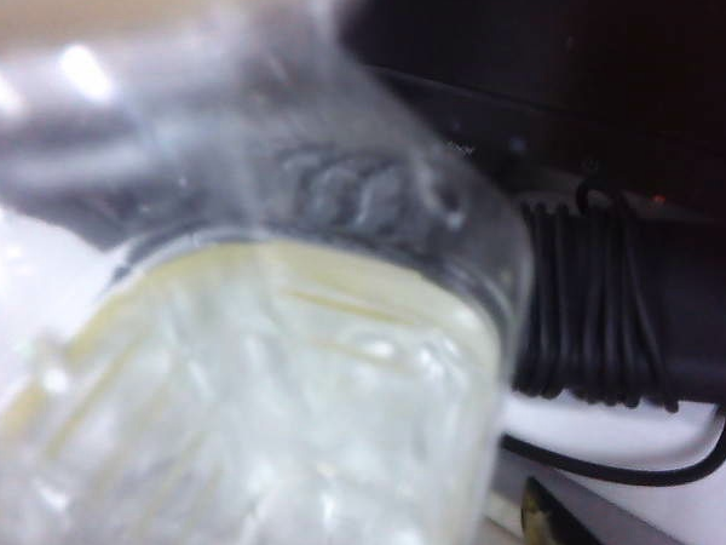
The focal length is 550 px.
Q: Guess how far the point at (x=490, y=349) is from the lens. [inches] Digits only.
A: 7.3
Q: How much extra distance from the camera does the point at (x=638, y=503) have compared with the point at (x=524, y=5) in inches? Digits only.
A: 1.3
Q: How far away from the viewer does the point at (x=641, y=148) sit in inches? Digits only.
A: 4.9
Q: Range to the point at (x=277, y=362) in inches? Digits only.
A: 7.8
